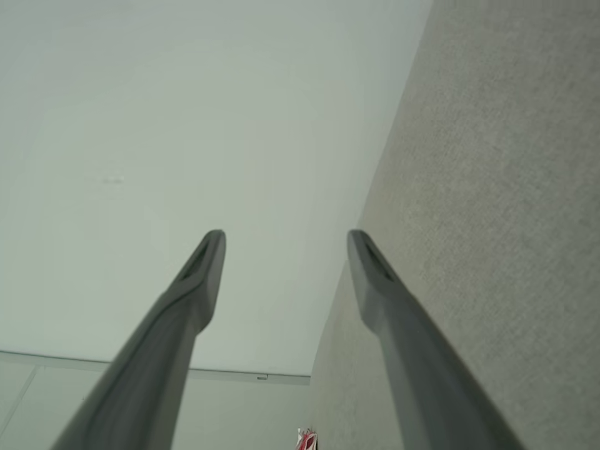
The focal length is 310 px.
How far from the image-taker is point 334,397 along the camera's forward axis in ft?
1.580

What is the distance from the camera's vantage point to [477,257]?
0.206 meters

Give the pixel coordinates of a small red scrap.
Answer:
(306, 440)

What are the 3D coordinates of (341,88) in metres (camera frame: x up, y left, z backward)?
(0.250, -0.075, -0.559)

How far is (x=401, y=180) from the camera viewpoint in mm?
334

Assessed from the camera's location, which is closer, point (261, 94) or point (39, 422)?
point (261, 94)

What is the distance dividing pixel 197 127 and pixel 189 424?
3.103ft

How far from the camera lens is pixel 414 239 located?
289 millimetres

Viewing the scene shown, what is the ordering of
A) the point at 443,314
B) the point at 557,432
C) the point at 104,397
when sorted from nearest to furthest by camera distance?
the point at 104,397 < the point at 557,432 < the point at 443,314

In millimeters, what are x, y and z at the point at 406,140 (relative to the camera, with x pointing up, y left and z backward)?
(93, -117, -341)

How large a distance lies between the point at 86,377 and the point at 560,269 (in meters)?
1.192

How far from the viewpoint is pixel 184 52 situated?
0.518 metres

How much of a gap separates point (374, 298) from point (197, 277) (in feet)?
0.159

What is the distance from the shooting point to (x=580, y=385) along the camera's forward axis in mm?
138

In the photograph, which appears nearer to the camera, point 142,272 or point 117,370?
point 117,370

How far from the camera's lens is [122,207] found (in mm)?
697

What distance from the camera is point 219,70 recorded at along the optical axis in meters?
0.537

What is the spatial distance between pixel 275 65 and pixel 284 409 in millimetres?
1079
